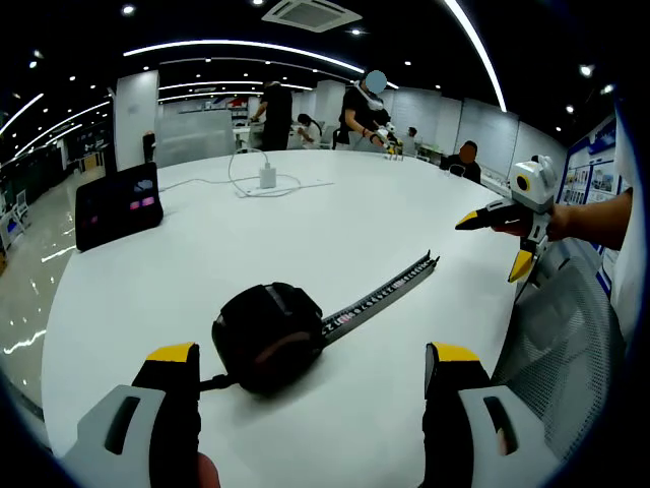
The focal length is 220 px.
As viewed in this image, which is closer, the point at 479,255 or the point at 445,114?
the point at 479,255

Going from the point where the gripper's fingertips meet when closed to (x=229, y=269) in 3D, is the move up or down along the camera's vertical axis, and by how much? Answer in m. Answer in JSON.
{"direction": "up", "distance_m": 0.026}

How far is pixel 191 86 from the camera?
4036mm

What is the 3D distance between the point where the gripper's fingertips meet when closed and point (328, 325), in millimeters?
102

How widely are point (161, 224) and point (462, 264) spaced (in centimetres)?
61.8

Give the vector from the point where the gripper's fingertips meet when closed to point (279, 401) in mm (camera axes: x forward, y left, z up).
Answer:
(33, 37, -74)

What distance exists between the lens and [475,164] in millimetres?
1598

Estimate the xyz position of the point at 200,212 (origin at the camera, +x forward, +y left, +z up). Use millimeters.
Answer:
(418, 259, 74)

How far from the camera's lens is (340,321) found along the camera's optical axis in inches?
8.67

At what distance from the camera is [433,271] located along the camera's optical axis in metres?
0.33

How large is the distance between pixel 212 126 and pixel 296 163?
58.1 centimetres

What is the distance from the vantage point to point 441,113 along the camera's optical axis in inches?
180.33

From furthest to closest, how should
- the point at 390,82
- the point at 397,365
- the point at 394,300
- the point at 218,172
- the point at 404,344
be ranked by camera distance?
1. the point at 390,82
2. the point at 218,172
3. the point at 394,300
4. the point at 404,344
5. the point at 397,365

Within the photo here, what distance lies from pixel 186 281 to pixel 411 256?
0.36 meters

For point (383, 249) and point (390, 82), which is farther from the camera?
point (390, 82)

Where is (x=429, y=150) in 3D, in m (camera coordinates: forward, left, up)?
(4.796, -2.940, 2.547)

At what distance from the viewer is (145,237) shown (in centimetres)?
32.0

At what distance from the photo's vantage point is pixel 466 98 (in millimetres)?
3796

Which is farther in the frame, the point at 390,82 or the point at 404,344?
the point at 390,82

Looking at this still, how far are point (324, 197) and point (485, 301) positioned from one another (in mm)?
443

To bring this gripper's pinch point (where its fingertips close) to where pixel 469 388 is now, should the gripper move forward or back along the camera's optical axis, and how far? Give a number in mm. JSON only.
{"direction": "back", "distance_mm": 61}

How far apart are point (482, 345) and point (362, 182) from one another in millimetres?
643

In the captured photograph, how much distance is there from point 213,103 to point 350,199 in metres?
7.06

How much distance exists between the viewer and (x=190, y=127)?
876 millimetres

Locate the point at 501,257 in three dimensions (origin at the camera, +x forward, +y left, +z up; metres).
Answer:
(0.395, -0.457, -0.028)

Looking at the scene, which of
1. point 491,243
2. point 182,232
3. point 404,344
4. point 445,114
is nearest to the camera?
point 404,344

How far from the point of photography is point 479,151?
4097 mm
